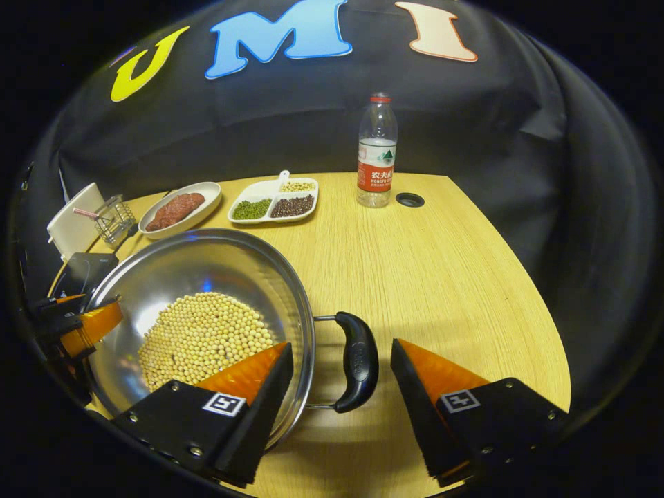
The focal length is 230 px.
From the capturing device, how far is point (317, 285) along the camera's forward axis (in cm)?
25.2

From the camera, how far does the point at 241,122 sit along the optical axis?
16.23 inches

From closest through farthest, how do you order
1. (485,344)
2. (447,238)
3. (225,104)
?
1. (485,344)
2. (447,238)
3. (225,104)

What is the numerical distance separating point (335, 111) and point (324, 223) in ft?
0.981

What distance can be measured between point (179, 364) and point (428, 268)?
0.309 m

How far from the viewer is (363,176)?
343 mm

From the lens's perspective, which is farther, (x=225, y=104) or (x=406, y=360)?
(x=225, y=104)

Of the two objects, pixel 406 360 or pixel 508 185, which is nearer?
pixel 406 360

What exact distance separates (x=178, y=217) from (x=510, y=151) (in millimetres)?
795

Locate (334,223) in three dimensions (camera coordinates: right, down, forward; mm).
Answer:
(4, -45, 345)

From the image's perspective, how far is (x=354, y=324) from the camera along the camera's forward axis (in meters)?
0.138

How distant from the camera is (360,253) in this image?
0.288m

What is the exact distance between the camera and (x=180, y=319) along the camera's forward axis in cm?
19.6

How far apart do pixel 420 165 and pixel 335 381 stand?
1.705 feet

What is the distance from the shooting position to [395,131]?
0.287 m

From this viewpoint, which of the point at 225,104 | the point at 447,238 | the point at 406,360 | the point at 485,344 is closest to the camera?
the point at 406,360

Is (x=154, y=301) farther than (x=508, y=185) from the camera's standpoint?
No

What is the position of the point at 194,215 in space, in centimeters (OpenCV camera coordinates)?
(-25.3, -7.1, 34.8)

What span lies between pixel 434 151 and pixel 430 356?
1.649ft

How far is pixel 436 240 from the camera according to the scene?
0.975ft

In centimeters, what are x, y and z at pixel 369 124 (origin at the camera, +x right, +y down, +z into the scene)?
(5.4, -21.4, 28.4)

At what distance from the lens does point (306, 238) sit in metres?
0.322

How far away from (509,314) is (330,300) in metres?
0.213
